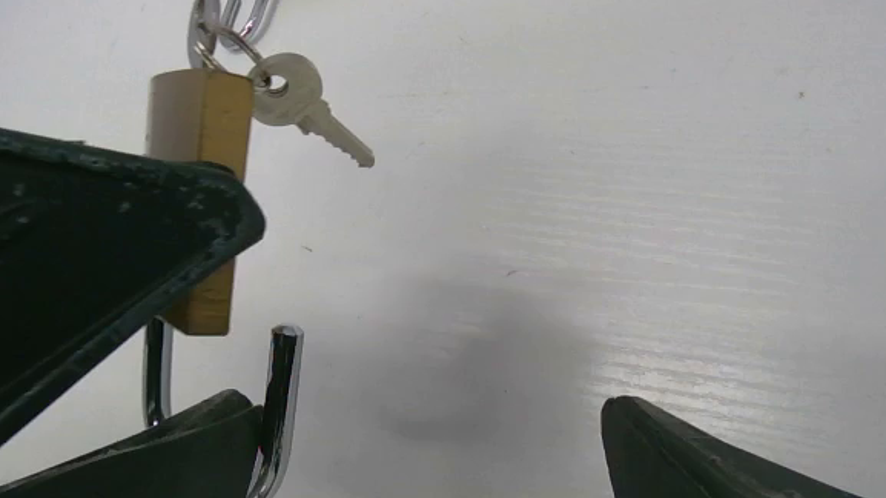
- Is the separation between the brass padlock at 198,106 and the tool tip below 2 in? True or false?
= False.
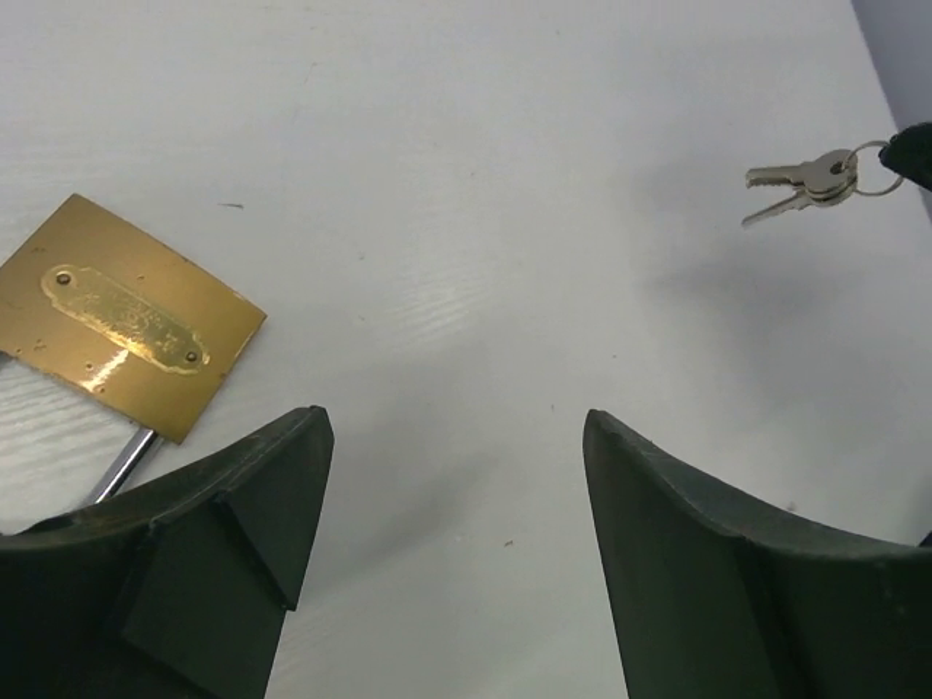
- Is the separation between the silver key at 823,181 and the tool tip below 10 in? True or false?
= True.
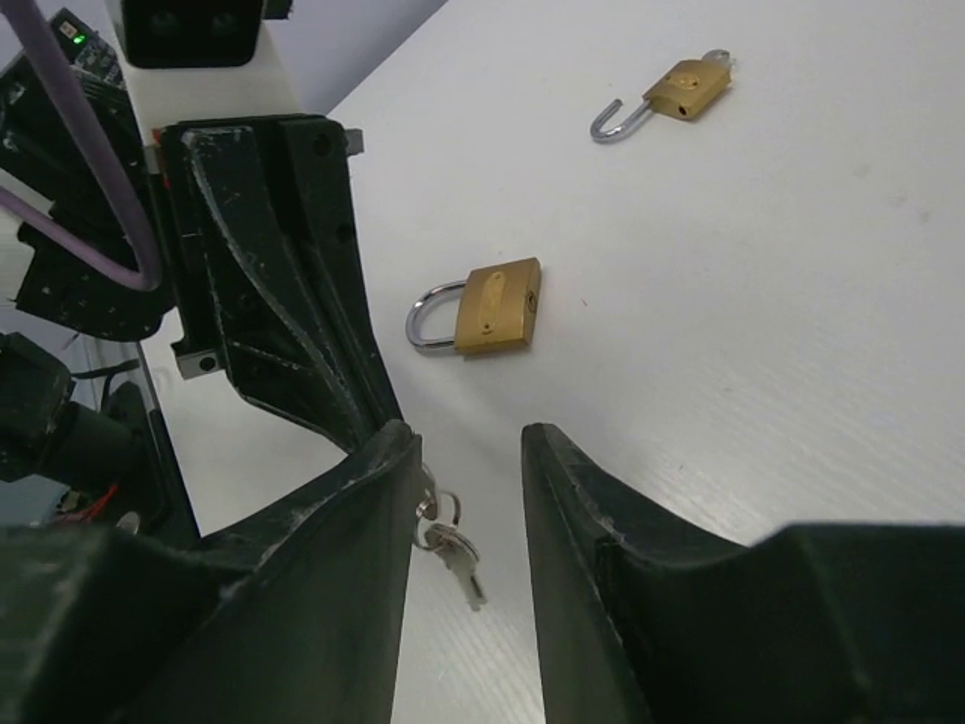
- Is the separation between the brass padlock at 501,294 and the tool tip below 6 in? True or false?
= False.
